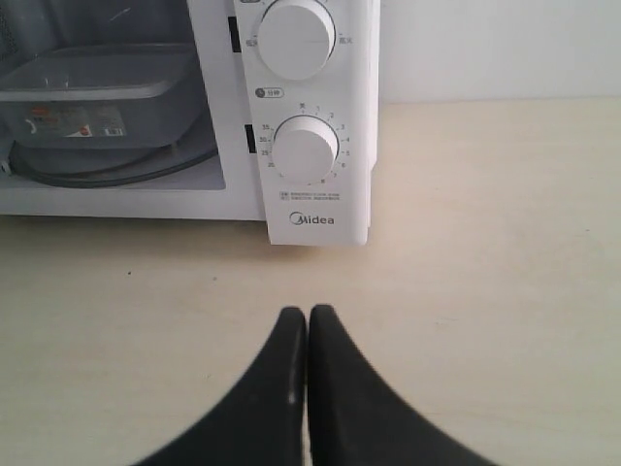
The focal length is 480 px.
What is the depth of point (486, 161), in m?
0.518
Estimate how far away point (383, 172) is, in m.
0.517
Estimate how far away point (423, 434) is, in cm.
6.6
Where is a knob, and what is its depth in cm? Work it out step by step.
Position in the image: (304, 150)
Opposite edges: (294, 182), (313, 117)
Span in the image = √((313 - 294)² + (182 - 117)²) = 68 px
True span ≈ 4.9 cm
Depth = focal length × true span / span in the image = 480 × 4.9 / 68 = 34.6 cm
